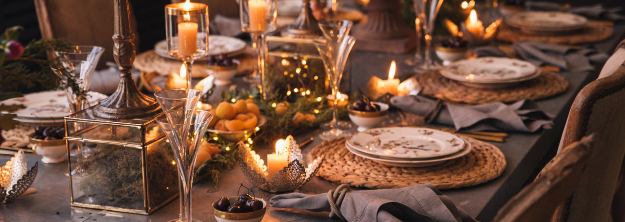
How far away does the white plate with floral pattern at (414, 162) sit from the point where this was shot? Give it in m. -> About 1.79 meters
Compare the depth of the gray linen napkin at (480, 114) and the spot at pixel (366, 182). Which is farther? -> The gray linen napkin at (480, 114)
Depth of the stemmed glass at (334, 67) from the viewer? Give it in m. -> About 2.02 meters
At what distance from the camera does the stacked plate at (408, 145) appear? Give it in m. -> About 1.90 meters
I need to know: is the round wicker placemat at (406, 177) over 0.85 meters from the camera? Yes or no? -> Yes
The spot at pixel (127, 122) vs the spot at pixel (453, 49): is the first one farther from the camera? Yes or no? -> No
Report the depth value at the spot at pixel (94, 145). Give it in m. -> About 1.67 meters
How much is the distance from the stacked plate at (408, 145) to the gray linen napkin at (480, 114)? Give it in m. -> About 0.26 meters
